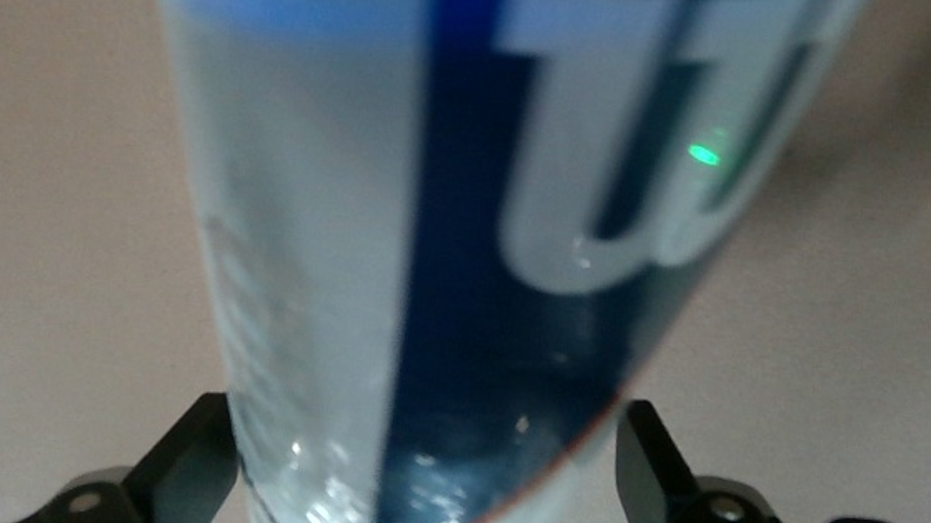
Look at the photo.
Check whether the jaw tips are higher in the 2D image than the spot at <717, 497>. Yes.
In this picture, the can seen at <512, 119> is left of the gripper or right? For the can seen at <512, 119>, it's right.
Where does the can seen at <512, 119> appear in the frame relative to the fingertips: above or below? The can seen at <512, 119> appears above the fingertips in the frame.
